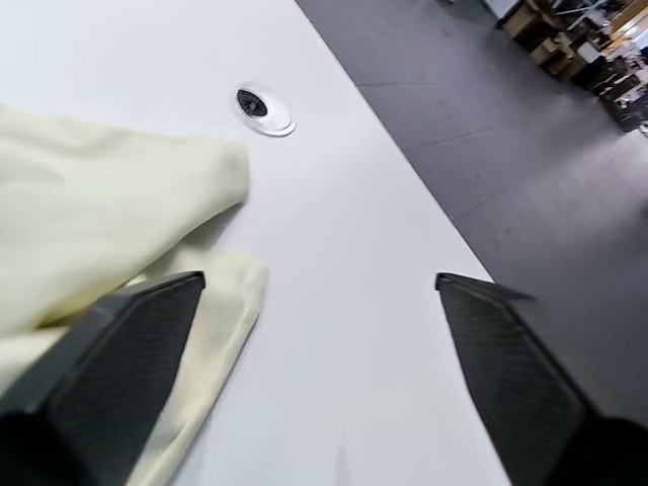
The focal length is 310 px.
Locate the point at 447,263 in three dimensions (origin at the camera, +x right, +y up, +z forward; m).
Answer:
(0.123, -0.003, 0.308)

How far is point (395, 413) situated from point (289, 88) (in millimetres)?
299

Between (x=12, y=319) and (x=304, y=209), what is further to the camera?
(x=304, y=209)

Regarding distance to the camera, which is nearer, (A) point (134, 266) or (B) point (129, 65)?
(A) point (134, 266)

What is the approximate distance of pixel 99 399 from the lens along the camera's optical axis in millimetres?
57

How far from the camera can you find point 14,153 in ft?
0.516

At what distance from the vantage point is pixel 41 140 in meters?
0.167

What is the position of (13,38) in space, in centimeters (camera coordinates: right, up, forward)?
(-19.4, 13.8, 18.3)

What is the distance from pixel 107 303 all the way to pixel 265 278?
0.433 feet

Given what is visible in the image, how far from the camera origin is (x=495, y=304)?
70mm

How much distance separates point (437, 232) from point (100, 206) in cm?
28.7

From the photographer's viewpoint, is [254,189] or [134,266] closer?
[134,266]

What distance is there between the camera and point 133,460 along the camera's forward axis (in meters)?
0.069

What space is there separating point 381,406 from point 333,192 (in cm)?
17.2

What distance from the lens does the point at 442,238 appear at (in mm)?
323

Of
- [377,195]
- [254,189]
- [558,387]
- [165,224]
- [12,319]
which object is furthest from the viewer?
[377,195]

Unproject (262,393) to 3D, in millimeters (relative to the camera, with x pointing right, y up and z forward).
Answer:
(-34, -73, 170)

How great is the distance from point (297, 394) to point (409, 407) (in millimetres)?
87

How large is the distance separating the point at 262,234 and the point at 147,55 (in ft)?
0.542

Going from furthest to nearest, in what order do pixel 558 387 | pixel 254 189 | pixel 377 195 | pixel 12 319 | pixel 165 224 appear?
pixel 377 195 > pixel 254 189 > pixel 165 224 > pixel 12 319 > pixel 558 387

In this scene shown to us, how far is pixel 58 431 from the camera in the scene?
4.8cm

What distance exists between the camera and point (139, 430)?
0.232 ft

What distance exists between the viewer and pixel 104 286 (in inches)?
5.94
